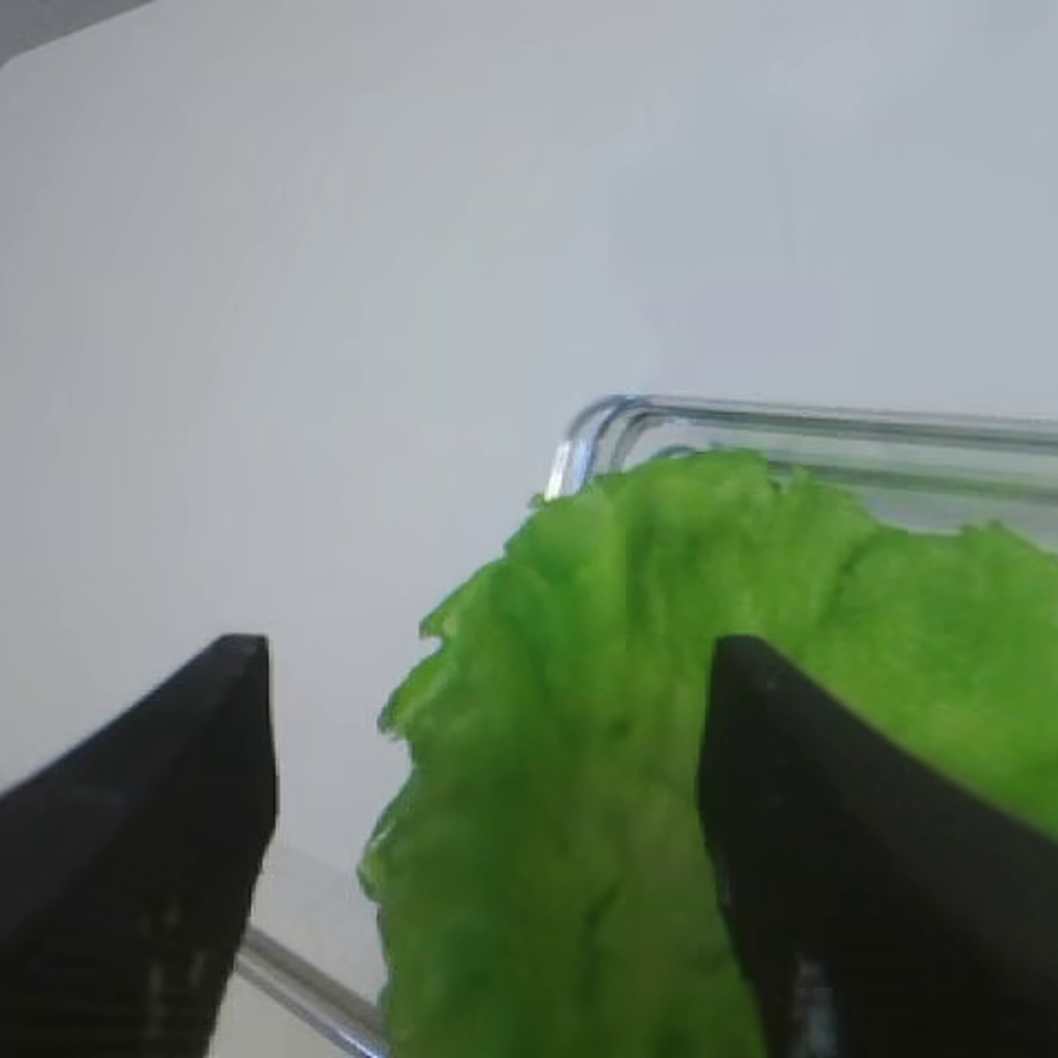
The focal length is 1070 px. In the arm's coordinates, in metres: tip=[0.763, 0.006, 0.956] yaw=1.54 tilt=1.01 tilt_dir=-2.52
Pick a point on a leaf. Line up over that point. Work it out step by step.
Leaf: at (635, 684)
Spot straight below the gripper: (917, 791)
Offset right in the picture ≈ -0.008 m
Offset up in the picture ≈ 0.010 m
Picture right, in the arm's axes = (cos(yaw), sin(yaw)) = (cos(1.54), sin(1.54)) = (0.031, 1.000)
Picture up, in the arm's axes = (-sin(yaw), cos(yaw)) = (-1.000, 0.031)
Move = offset right × picture right + offset up × picture up = -0.008 × (0.031, 1.000) + 0.010 × (-1.000, 0.031) = (-0.010, -0.008) m
Target = tip + move = (0.763, 0.006) + (-0.010, -0.008) = (0.753, -0.002) m
Length of the move = √((-0.010)² + (-0.008)²) = 0.013 m
Already lined up (within 0.02 m)? 0.013 < 0.02, so yes
